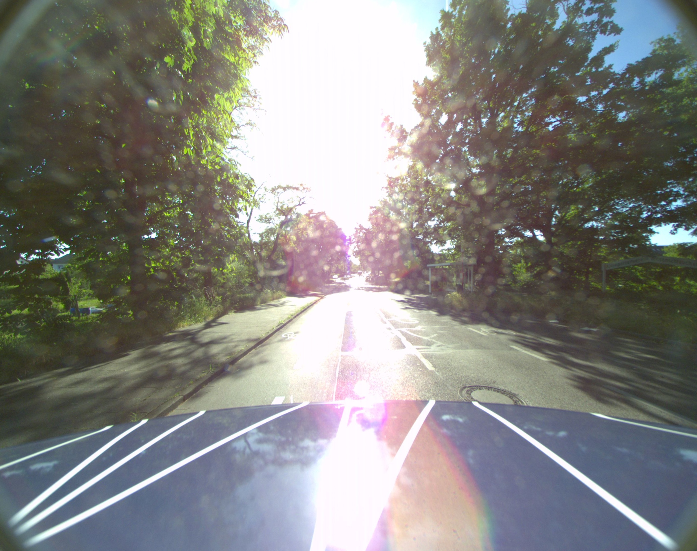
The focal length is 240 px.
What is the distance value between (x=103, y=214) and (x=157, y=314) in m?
3.15

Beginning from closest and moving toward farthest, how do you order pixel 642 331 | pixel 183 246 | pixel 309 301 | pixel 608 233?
pixel 642 331, pixel 183 246, pixel 608 233, pixel 309 301

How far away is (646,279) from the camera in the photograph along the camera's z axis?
18.4 meters

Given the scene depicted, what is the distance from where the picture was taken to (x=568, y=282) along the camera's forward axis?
61.2 ft

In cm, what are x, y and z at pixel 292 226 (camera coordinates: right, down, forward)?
(-557, -502, 2387)

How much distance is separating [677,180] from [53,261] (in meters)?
23.4

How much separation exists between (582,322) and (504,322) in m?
2.09

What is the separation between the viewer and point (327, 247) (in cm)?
4087

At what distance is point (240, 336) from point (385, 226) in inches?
1023

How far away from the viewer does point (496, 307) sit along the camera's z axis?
10.7 metres

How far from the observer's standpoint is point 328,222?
41.2m

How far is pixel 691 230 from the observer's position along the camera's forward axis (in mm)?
8869

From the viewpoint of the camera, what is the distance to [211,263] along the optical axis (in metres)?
10.4

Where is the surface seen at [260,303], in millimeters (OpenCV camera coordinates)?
(-5079, 1446, 13917)

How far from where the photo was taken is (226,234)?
10.7 m

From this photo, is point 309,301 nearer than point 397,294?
Yes

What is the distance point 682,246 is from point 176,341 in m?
25.1

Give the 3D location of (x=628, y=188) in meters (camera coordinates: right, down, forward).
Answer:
(8.28, -2.66, 7.28)

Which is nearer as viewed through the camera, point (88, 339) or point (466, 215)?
point (88, 339)

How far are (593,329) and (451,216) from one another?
758 inches

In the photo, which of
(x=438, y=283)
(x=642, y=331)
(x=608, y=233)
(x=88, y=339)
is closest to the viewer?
(x=88, y=339)

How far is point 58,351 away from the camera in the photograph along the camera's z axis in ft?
15.1

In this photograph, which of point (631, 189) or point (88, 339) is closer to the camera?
point (88, 339)
